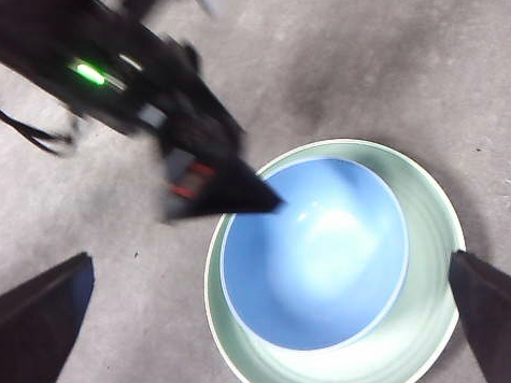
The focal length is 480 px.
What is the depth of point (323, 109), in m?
0.450
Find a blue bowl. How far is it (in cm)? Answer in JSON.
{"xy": [313, 270], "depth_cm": 38.1}
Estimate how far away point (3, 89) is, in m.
0.722
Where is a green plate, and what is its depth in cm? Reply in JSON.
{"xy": [359, 374], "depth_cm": 33.3}
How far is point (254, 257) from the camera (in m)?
0.379
